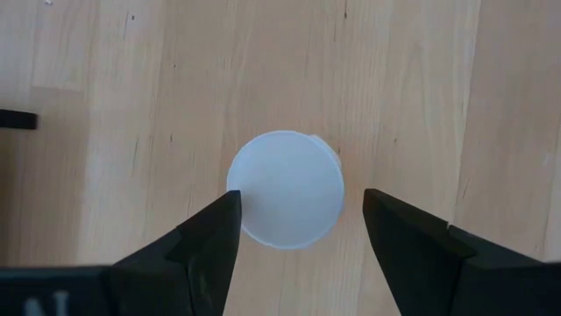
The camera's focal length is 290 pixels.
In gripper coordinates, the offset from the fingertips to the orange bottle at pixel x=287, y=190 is 0.8 cm left, 0.8 cm up and 0.2 cm back.
